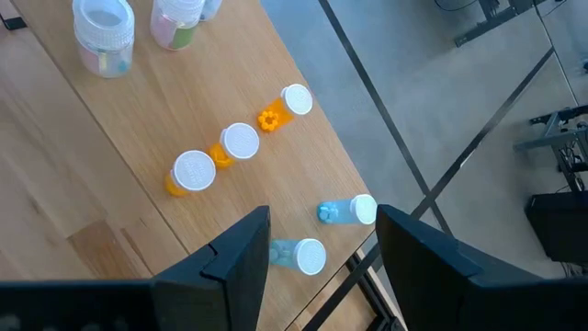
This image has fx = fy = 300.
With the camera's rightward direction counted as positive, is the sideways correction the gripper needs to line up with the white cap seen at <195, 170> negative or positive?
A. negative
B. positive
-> A.
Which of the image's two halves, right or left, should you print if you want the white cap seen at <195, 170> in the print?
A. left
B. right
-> A.
